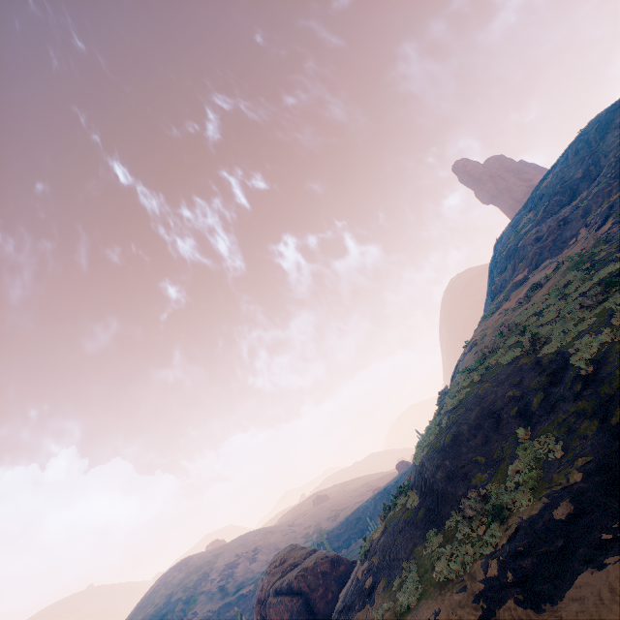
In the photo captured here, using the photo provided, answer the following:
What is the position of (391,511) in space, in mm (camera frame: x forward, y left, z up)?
(15680, -4140, -10216)

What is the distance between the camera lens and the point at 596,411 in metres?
9.38

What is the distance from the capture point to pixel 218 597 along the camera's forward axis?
58.1 meters

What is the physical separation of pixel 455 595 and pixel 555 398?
7200 mm

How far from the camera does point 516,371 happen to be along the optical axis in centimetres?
1435

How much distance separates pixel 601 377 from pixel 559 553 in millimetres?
5587

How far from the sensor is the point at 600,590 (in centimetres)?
640

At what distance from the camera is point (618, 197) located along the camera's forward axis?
2628 centimetres

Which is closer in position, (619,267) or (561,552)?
(561,552)

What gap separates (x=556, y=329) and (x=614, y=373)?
17.7 ft

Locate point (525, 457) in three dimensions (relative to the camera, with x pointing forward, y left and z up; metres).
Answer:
(10.29, -7.15, -4.90)

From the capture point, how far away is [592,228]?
26.6 meters

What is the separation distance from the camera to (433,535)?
11914 millimetres

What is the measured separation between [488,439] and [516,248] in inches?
1406

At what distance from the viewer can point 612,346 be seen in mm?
10422

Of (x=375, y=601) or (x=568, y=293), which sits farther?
(x=568, y=293)

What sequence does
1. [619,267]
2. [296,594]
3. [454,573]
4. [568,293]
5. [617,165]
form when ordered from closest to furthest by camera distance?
[454,573], [619,267], [568,293], [296,594], [617,165]

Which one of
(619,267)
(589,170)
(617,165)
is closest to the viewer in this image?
(619,267)

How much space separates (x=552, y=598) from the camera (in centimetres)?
705

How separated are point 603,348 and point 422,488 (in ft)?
30.4

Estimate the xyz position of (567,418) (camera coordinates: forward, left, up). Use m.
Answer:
(10.15, -8.42, -3.54)

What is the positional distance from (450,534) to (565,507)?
441 centimetres

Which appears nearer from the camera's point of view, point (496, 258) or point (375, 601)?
point (375, 601)
